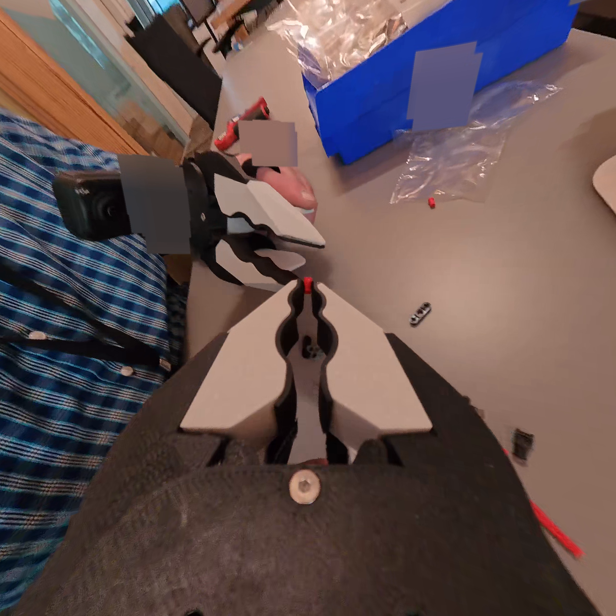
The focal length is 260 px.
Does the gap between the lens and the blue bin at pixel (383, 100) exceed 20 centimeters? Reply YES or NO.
YES

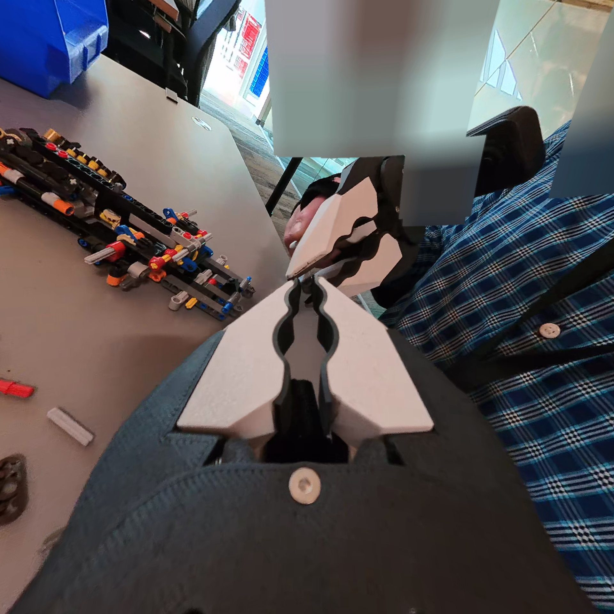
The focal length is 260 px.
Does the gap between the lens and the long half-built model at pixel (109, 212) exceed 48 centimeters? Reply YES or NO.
NO

